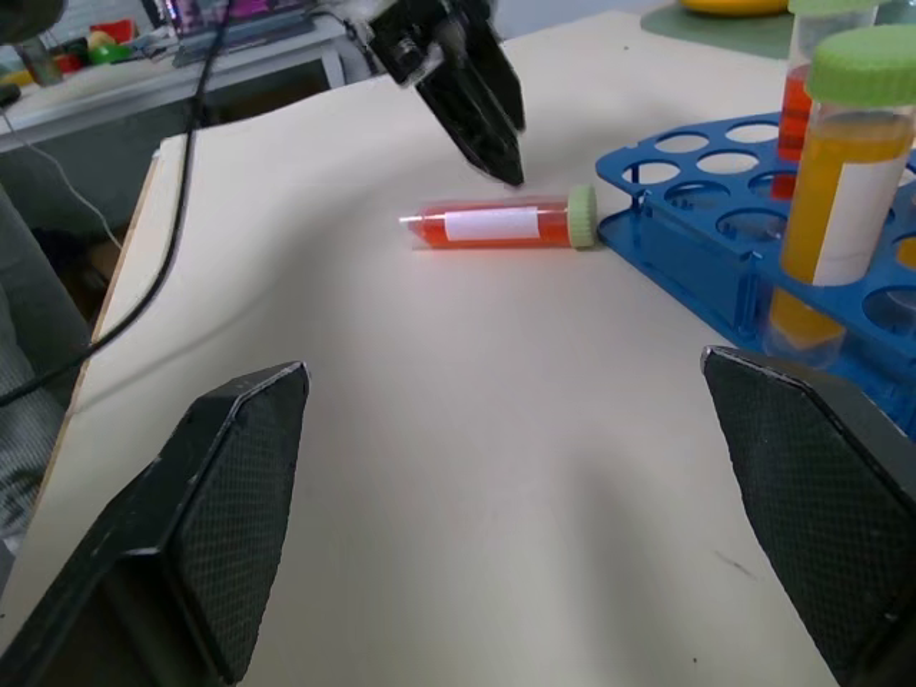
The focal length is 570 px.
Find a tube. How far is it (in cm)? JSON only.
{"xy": [494, 226], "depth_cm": 32.1}
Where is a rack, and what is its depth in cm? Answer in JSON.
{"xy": [686, 213], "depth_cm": 24.4}
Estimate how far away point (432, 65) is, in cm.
28.1
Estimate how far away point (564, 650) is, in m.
0.154
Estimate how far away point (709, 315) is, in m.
0.247
